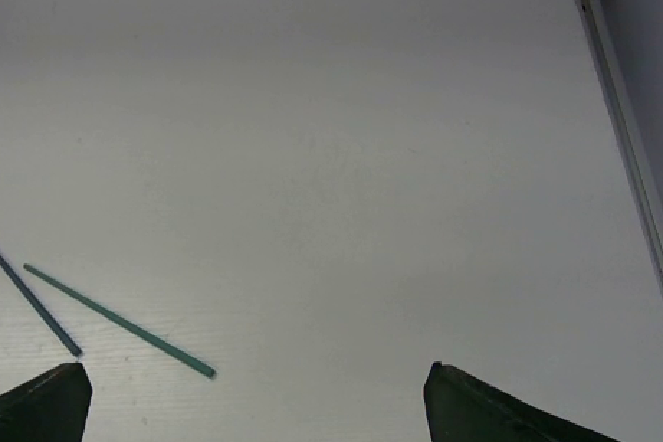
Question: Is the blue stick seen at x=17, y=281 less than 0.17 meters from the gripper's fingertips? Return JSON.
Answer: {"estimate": false}

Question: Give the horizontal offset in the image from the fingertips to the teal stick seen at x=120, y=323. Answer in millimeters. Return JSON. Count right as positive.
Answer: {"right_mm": -106}

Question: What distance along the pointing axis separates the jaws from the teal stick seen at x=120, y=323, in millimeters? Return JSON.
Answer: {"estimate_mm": 195}

